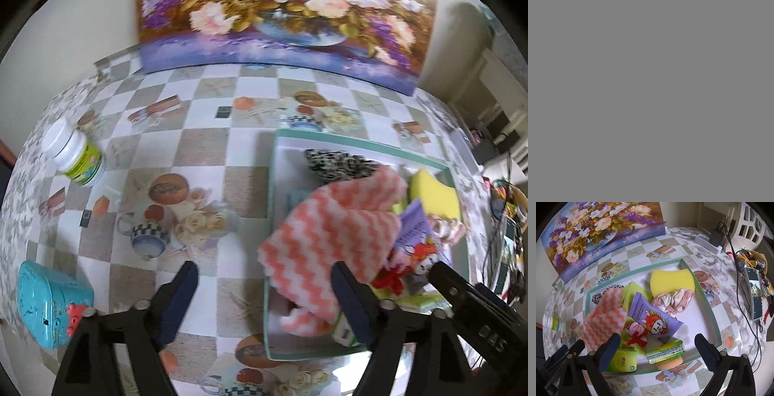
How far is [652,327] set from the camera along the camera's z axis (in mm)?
166

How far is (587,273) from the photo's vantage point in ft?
0.951

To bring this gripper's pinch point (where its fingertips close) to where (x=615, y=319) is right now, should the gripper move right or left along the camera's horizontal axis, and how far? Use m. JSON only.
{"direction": "left", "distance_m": 0.077}

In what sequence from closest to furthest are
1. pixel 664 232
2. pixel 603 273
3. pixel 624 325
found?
pixel 624 325 → pixel 603 273 → pixel 664 232

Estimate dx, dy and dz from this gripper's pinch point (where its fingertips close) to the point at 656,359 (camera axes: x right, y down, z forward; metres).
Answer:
(-0.001, 0.048, 0.000)

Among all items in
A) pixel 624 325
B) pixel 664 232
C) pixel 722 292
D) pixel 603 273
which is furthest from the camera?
pixel 664 232

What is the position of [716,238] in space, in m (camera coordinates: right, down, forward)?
(0.212, -0.243, 0.204)

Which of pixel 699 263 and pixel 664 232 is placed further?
pixel 664 232

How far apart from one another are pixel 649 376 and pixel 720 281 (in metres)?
0.310

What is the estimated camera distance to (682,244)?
0.909 feet

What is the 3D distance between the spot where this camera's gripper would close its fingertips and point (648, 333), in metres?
0.064

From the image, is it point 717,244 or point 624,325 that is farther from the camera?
point 717,244

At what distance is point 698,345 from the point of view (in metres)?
0.094

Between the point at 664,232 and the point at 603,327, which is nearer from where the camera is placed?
the point at 603,327

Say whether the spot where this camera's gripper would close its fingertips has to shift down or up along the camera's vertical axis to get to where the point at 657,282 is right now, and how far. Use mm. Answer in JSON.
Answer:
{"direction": "up", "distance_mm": 90}

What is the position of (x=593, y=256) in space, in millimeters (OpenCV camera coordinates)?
(-281, -227, 292)

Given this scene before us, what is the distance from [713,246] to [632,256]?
306mm

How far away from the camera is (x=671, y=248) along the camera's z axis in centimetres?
27.4

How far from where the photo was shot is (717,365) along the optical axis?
0.053m

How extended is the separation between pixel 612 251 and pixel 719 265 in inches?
16.97

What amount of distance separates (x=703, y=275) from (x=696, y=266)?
0.036m

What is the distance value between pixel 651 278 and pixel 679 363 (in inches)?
7.08

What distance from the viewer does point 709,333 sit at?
17.3 centimetres

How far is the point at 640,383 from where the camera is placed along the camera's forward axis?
0.506 feet

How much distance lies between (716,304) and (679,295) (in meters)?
0.119

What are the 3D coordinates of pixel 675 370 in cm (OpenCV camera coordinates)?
(4.0, 13.6, 15.9)

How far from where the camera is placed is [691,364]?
6.26 inches
